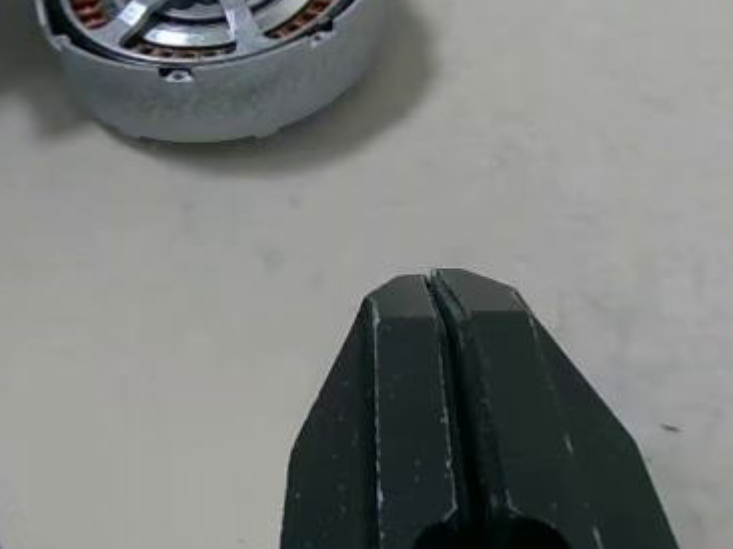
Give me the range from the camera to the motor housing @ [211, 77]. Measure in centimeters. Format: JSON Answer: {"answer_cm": 18.0}
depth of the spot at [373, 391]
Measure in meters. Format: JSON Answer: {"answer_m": 0.073}
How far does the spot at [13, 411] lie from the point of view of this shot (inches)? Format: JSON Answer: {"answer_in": 6.3}
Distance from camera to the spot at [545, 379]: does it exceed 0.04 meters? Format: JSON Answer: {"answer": true}
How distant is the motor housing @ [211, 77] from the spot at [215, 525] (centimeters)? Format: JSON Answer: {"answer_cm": 9.8}
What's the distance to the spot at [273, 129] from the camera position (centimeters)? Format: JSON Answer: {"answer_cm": 19.4}
